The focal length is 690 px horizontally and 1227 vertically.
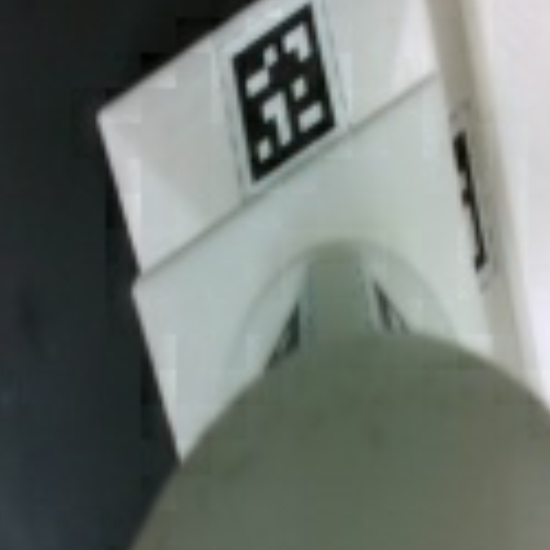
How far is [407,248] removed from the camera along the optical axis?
0.12 meters

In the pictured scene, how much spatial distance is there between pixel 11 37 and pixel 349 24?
3.38 inches

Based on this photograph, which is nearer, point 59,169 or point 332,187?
point 332,187

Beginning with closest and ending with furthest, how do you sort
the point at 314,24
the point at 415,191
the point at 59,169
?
1. the point at 415,191
2. the point at 314,24
3. the point at 59,169

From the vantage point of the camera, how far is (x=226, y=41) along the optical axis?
0.555ft

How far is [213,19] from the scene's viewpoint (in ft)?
0.58

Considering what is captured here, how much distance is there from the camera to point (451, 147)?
0.383ft

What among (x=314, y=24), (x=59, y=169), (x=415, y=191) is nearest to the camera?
(x=415, y=191)

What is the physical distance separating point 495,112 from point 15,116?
0.392 ft

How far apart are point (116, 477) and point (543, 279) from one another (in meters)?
0.12

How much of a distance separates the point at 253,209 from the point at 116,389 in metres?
0.09

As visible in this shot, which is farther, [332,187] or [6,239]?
[6,239]

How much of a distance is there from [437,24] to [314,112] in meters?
0.03

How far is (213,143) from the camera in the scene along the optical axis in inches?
6.52

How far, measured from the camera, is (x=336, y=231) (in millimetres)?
119

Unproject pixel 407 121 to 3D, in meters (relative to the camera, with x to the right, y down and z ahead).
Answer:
(0.022, -0.015, 0.116)

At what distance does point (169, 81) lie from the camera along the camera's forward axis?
171 mm

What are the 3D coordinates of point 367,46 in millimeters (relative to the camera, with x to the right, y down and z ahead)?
(21, -29, 159)

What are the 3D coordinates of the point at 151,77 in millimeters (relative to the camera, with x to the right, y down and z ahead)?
(-30, -27, 173)

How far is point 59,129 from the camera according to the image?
0.606 ft

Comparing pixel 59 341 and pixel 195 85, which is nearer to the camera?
pixel 195 85

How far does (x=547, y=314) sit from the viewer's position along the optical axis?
0.507ft

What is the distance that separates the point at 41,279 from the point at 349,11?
3.61 inches
